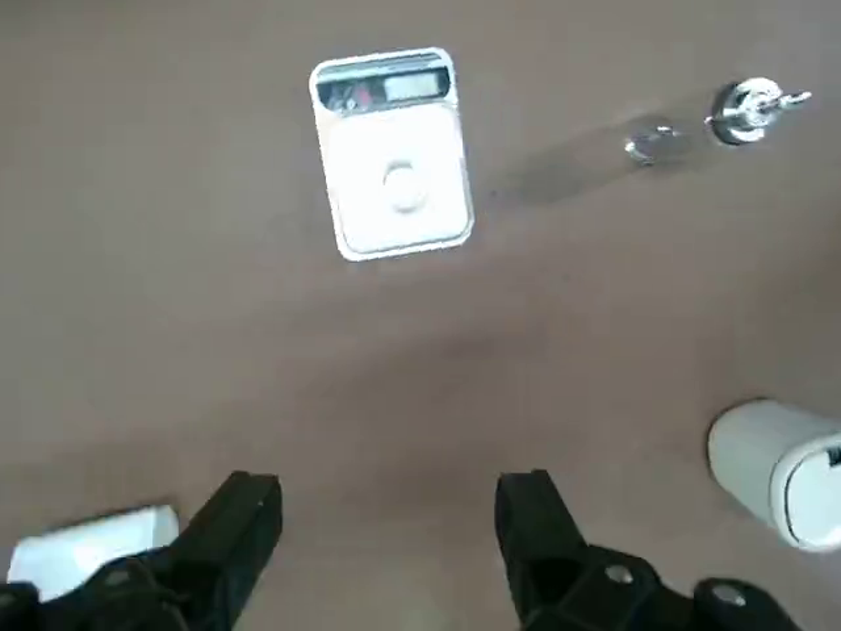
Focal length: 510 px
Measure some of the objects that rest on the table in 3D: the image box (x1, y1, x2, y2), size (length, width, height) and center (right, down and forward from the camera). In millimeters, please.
- white digital scale: [310, 49, 474, 260]; [206, 149, 26]; [-29, -171, 547] mm

